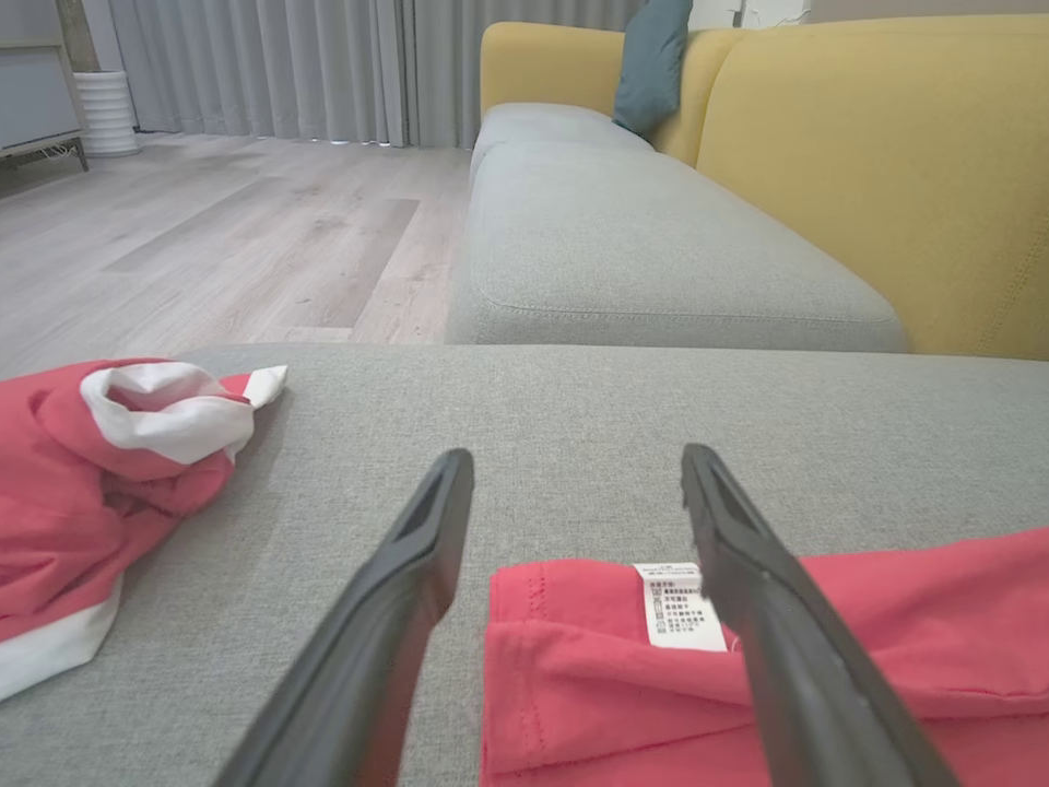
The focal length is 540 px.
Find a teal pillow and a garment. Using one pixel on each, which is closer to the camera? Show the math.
Teal pillow: at (655, 36), depth ≈ 162.6 cm
Garment: at (62, 460), depth ≈ 18.1 cm
Depths: 18.1 < 162.6
Closer: garment
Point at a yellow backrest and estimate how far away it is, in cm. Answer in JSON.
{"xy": [1018, 160], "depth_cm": 55.6}
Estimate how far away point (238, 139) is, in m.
3.10
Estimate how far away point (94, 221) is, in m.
1.69
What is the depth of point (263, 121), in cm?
314.5
